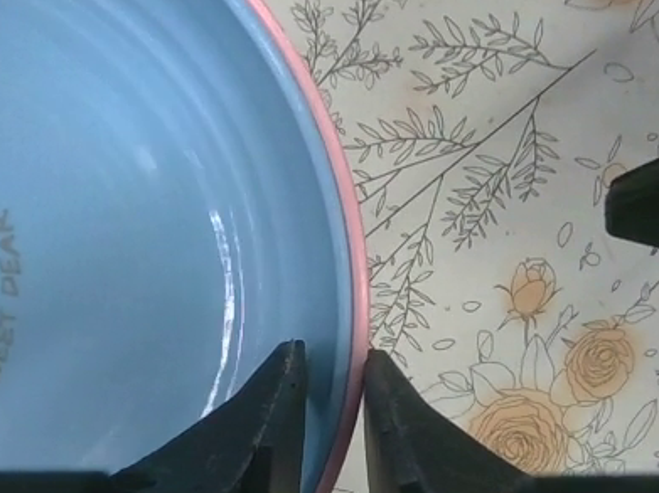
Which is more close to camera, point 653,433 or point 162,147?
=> point 162,147
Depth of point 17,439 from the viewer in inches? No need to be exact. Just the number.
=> 6
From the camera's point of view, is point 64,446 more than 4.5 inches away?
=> yes
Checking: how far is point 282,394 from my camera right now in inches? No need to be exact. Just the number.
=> 4
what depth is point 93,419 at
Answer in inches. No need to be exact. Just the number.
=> 6
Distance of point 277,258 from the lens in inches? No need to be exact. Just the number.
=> 6
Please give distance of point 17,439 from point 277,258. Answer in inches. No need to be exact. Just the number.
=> 3
